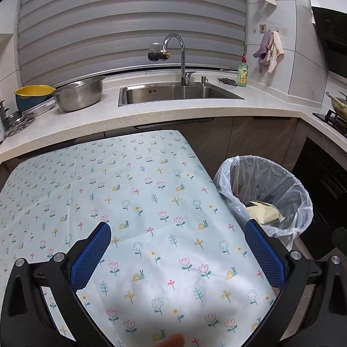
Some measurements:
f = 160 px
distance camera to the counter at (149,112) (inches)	20.0
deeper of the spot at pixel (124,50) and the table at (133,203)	spot at pixel (124,50)
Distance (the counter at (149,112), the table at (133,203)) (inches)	12.8
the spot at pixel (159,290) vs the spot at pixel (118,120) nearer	spot at pixel (159,290)
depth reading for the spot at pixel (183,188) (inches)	13.3
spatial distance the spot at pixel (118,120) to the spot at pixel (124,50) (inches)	27.0
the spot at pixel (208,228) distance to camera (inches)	10.4
